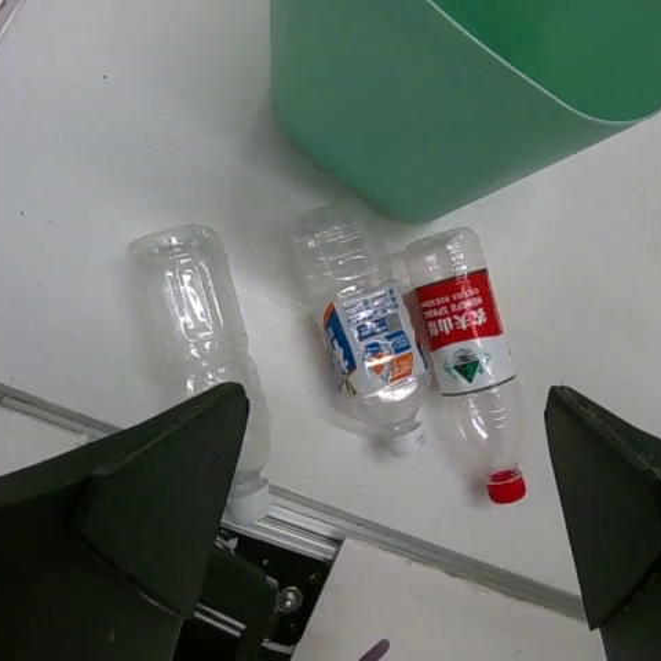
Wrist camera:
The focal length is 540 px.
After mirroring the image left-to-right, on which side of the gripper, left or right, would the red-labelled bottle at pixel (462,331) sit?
left
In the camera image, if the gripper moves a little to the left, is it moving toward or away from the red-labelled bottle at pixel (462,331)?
away from
